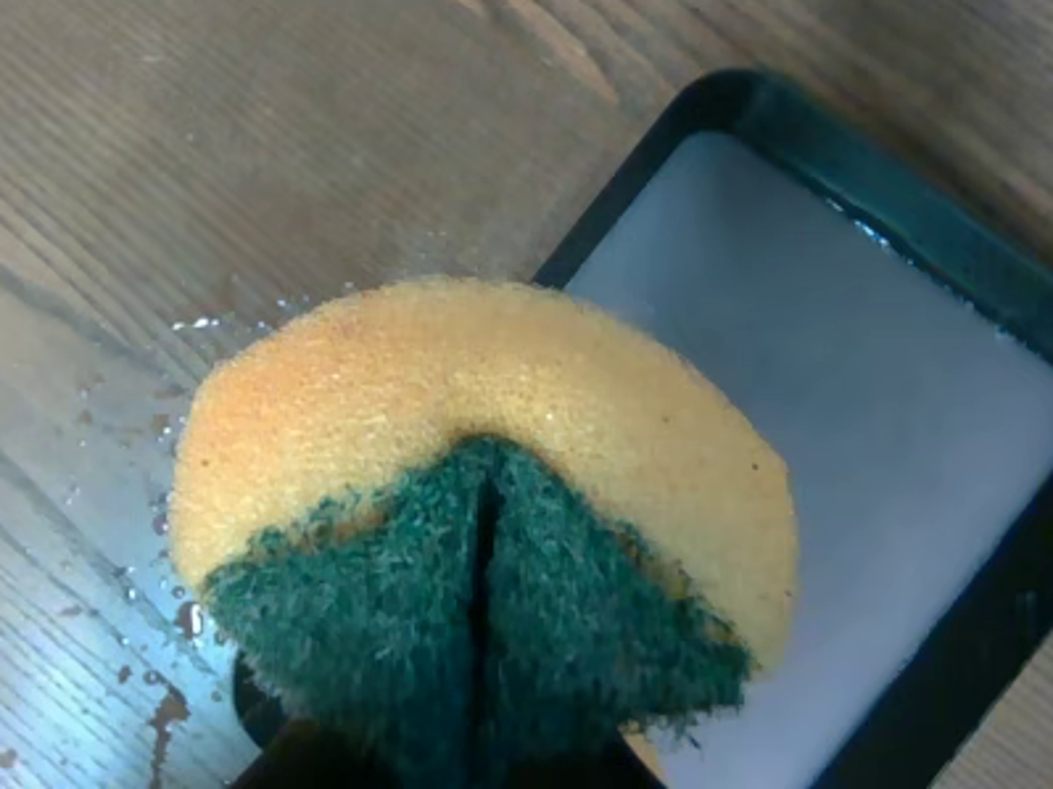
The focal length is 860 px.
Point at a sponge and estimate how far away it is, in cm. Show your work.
Position in the image: (484, 536)
Endpoints: (213, 609), (754, 431)
Apparent size = √((754 − 213)² + (609 − 431)²) = 570 px
Real size ≈ 5.2 cm
Distance from the camera = focal length × real size ÷ apparent size = 860 × 5.2 ÷ 570 = 7.8 cm
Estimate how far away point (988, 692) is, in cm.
25.1
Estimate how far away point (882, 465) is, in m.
0.296
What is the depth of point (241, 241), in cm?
32.7
